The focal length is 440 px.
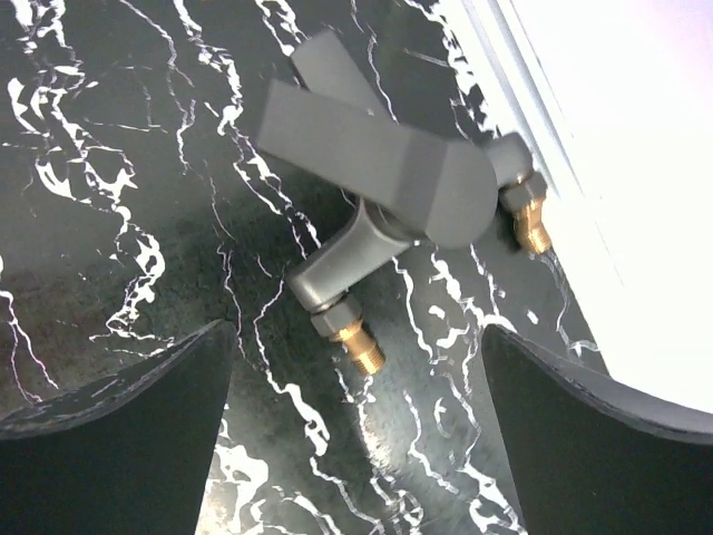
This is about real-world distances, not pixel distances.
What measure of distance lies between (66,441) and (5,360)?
10.50 inches

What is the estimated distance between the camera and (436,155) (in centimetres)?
19.1

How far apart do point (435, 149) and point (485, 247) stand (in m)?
0.132

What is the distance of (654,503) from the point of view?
0.208 ft

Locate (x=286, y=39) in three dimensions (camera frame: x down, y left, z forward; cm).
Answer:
(-15.3, 4.9, 28.5)

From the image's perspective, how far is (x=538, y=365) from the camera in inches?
3.98

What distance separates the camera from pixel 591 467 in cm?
7.8

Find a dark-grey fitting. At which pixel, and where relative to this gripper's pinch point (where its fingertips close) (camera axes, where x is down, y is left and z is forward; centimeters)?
[373, 167], offset (-6.0, -0.7, 2.0)

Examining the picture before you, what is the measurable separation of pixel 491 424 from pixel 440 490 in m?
0.058

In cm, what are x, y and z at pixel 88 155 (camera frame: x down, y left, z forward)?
(-7.3, 17.0, 27.0)

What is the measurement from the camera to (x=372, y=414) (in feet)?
0.965

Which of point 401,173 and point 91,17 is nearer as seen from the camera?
point 401,173

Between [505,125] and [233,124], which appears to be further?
[505,125]

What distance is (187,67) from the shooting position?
0.910ft

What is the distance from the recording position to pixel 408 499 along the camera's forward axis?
0.298 m

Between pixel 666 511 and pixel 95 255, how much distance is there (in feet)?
0.985

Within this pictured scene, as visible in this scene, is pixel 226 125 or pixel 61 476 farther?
pixel 226 125

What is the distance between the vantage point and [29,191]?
26.6 cm
